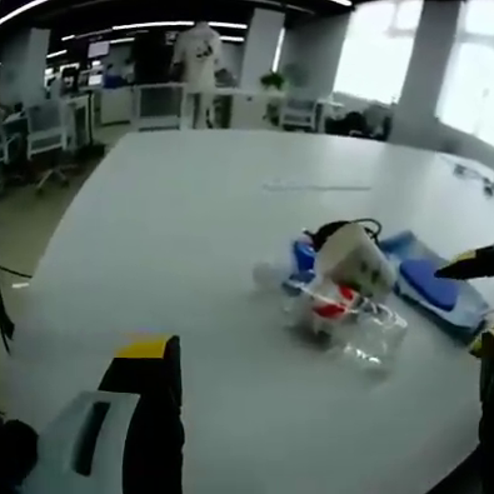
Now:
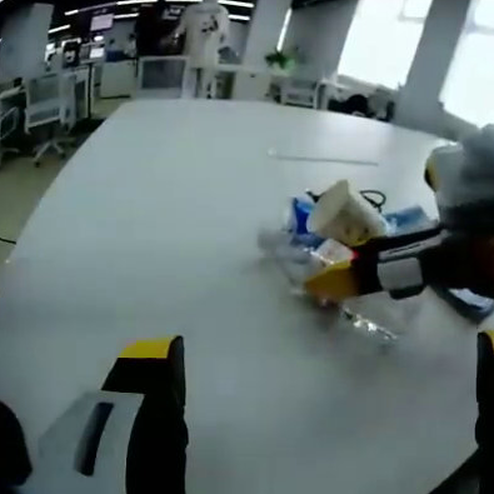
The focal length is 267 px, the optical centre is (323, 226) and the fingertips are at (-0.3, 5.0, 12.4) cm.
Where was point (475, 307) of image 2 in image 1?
[464, 327]
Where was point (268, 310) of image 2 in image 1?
[265, 337]
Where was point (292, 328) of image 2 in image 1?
[288, 352]
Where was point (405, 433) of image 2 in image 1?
[397, 444]
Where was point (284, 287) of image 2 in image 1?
[279, 316]
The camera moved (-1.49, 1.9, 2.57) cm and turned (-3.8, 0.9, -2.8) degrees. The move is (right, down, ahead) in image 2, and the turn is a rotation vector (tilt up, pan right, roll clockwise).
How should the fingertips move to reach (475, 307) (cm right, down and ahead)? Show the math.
In image 1: (464, 327)
Lens distortion: too large to triangulate
Depth ≈ 27.6 cm
Right of the camera ≈ 18.6 cm
Down from the camera ≈ 9.9 cm
Offset = (right, down, depth) - fingertips = (18.6, 9.9, 27.6) - (-0.3, 5.0, 12.4) = (18.9, 4.9, 15.2) cm
Between the fingers? no
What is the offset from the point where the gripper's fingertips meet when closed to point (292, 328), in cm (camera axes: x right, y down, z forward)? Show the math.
In image 1: (288, 352)
Lens distortion: too large to triangulate
Depth ≈ 22.7 cm
Right of the camera ≈ -2.8 cm
Down from the camera ≈ 9.2 cm
Offset = (right, down, depth) - fingertips = (-2.8, 9.2, 22.7) - (-0.3, 5.0, 12.4) = (-2.5, 4.2, 10.3) cm
Between the fingers? no
